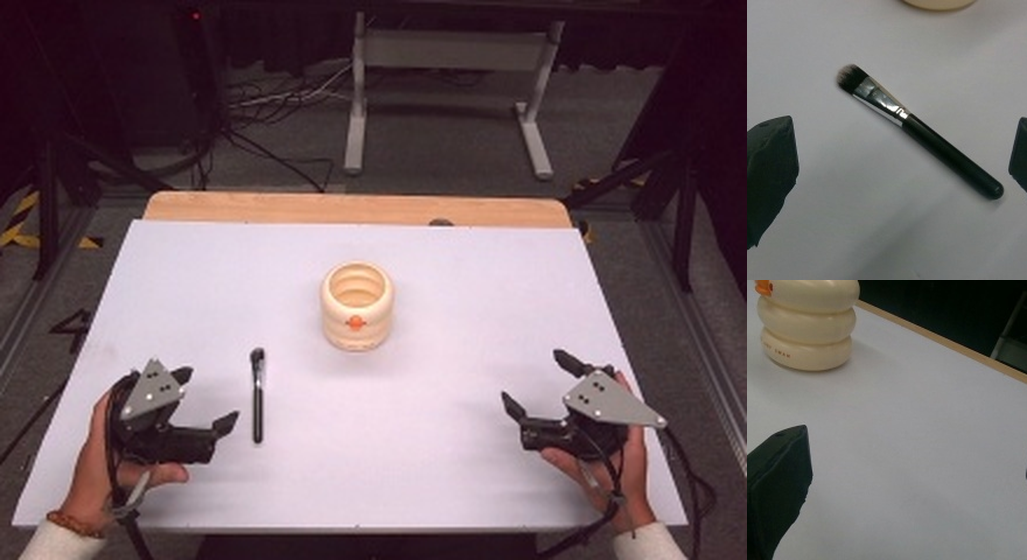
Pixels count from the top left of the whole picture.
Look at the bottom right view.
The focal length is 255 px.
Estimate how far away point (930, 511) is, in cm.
18.4
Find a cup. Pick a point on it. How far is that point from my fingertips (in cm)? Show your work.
Where the fingertips would meet: pixel (915, 434), depth ≈ 11.2 cm
Cup: pixel (808, 324), depth ≈ 24.7 cm
Forward = object depth - fingertip depth = 24.7 - 11.2 = 13.5 cm
Right of the fingertips ≈ -9.4 cm
Down from the fingertips ≈ -9.9 cm
Distance = √(forward² + right² + down²) = √(13.5² + (-9.4)² + (-9.9)²) = 19.2 cm
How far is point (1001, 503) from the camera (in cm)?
20.5
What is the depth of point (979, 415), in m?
0.298
